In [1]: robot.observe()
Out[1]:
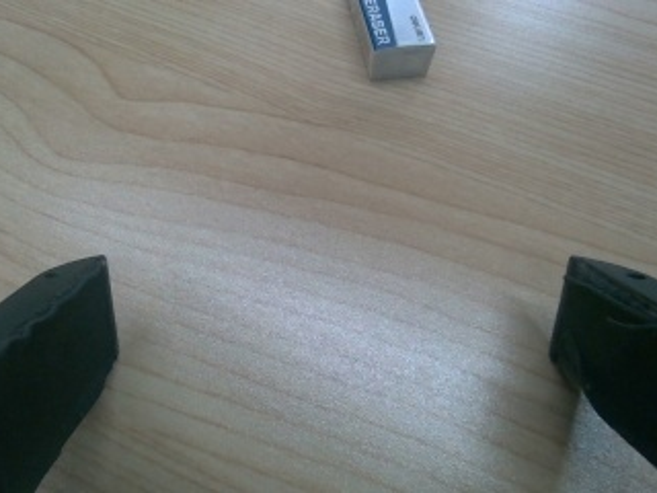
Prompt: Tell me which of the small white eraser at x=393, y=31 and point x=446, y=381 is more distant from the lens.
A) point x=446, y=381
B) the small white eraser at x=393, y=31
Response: B)

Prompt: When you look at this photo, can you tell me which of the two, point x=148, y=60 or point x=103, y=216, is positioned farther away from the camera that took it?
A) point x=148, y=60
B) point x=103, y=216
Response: A)

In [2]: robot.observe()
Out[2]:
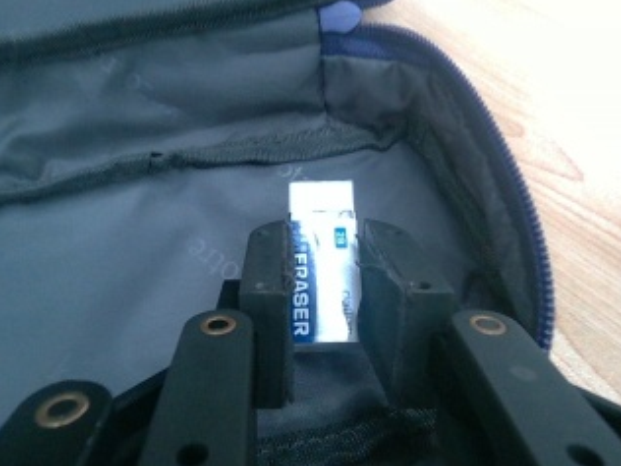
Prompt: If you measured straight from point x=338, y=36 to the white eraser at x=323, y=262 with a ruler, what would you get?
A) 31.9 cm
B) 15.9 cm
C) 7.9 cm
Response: C)

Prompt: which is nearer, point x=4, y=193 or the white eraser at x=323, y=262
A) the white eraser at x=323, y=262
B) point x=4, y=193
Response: A)

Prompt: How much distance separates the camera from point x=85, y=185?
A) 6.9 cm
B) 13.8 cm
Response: B)

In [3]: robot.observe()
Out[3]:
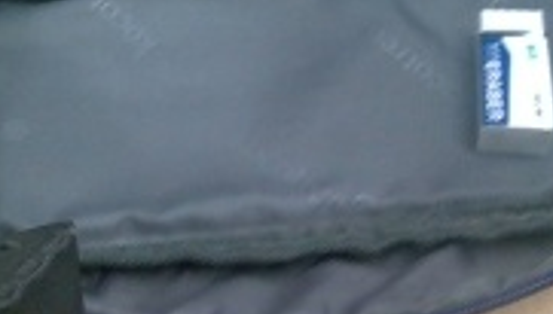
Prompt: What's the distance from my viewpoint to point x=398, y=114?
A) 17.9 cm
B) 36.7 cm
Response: A)

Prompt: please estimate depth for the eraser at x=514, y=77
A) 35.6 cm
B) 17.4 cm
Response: B)

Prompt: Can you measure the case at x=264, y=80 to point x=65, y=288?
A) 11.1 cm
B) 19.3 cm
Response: A)

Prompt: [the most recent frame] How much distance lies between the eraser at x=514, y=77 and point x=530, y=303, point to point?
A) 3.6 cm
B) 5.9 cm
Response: B)

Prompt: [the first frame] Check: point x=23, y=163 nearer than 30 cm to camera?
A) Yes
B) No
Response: A)

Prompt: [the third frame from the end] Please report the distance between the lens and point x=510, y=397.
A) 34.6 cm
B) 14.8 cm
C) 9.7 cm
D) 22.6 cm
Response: C)

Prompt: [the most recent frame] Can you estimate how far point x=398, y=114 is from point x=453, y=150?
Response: 1.8 cm

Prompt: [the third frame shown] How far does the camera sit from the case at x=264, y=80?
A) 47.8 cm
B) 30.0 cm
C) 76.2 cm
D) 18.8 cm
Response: D)

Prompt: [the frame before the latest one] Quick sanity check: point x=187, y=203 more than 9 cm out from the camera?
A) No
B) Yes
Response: B)

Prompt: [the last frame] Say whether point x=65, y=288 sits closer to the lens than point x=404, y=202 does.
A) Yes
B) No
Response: A)

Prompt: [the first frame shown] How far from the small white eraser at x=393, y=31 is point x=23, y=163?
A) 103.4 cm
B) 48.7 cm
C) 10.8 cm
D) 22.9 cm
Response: C)

